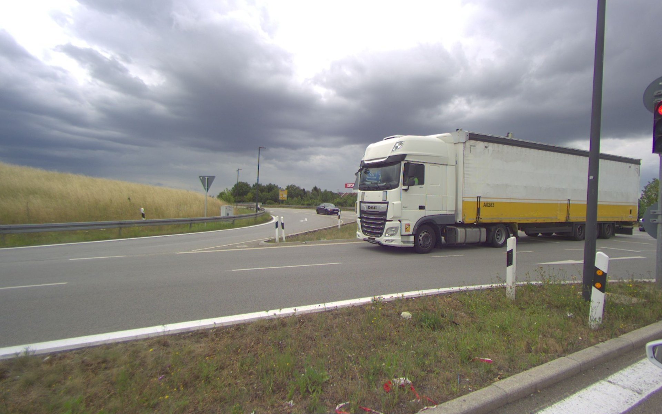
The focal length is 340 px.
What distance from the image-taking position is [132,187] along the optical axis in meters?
29.3

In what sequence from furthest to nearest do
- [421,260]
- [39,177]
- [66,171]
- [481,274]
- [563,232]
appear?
[66,171], [39,177], [563,232], [421,260], [481,274]

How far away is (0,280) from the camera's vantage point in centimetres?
662

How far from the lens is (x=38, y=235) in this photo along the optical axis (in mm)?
14074

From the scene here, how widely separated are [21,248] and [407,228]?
12657mm

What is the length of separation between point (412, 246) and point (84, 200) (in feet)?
66.8

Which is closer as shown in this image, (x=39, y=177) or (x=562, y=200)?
(x=562, y=200)

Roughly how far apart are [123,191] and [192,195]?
678 cm

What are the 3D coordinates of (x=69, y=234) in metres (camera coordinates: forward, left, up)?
(14.69, 11.40, -1.04)

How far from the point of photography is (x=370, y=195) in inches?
499

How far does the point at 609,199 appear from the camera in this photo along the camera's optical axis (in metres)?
17.2

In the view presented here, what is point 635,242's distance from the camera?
45.6ft

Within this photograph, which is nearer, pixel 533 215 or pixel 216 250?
pixel 216 250

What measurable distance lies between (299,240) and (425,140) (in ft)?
19.8

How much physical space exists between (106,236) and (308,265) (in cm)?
1153

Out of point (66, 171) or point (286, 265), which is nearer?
point (286, 265)

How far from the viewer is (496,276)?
726 centimetres

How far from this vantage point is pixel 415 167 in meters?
13.6

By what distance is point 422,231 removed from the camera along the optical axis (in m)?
11.3

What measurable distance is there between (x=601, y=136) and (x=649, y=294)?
9.54 feet

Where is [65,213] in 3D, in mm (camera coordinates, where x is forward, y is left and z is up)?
(18328, 14482, -211)

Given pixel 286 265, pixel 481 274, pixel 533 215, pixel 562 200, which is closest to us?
pixel 481 274

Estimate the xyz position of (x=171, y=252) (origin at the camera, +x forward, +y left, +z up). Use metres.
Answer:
(10.52, 5.02, -1.27)
